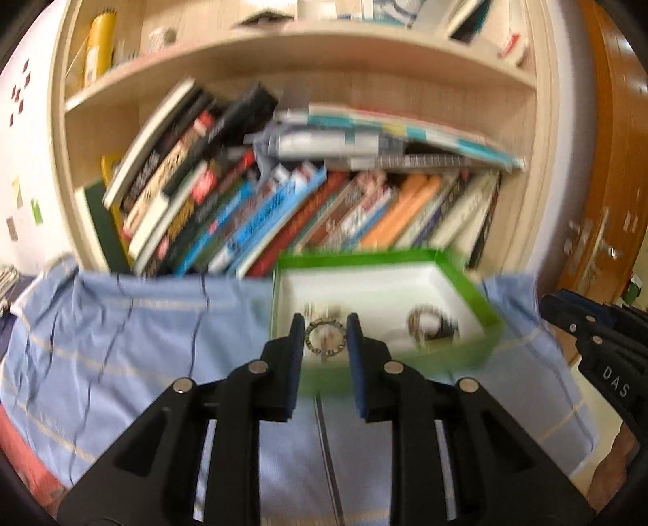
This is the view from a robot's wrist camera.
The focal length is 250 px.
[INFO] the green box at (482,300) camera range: 29 centimetres
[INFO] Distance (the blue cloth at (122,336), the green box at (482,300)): 55 centimetres
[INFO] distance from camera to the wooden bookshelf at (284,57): 29 centimetres
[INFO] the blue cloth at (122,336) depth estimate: 30 centimetres
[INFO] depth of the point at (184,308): 37 centimetres
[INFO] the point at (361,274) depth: 41 centimetres
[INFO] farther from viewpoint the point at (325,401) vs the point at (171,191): The point at (171,191)
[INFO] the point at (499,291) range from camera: 38 centimetres
